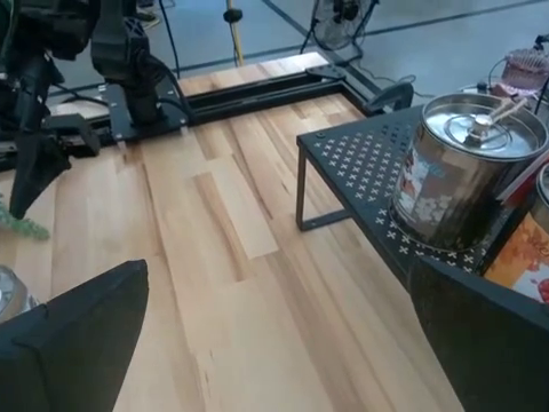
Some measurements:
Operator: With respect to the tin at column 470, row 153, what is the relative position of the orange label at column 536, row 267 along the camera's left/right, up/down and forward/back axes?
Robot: right: 2.5 centimetres / down: 6.5 centimetres / back: 2.0 centimetres
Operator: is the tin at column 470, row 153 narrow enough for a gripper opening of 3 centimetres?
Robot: no
